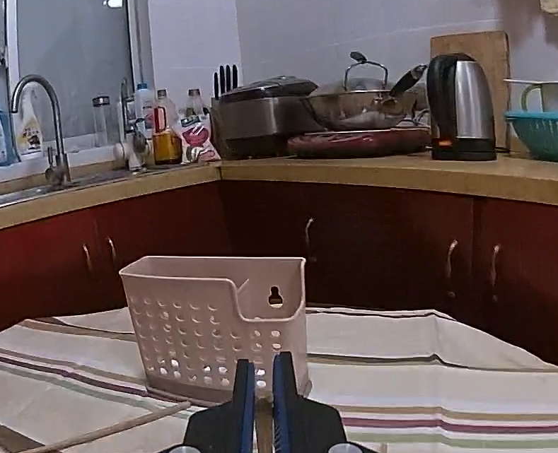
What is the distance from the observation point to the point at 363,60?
1022 mm

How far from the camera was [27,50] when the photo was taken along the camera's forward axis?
4.510 ft

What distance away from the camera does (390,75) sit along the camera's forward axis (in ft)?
4.44

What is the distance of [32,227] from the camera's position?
0.84 m

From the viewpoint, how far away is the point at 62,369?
506mm

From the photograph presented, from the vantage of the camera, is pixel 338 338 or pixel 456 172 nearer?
pixel 338 338

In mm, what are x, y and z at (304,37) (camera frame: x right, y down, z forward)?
(103, -738, 1581)

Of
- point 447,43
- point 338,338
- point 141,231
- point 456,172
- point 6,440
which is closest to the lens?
point 6,440

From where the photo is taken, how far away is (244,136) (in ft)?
4.17

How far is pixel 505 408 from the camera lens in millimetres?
364

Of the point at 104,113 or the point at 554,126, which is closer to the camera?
the point at 554,126

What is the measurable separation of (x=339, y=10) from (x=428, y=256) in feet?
3.54

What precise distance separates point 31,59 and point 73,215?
0.93 meters

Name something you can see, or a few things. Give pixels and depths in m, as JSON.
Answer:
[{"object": "pink perforated basket", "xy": [218, 331], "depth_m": 0.401}]

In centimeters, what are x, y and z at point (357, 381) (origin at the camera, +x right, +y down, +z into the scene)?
(8.7, 16.7, 44.7)

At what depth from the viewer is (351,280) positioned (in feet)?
2.99

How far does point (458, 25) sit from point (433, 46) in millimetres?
109

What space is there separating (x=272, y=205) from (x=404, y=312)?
0.50 meters
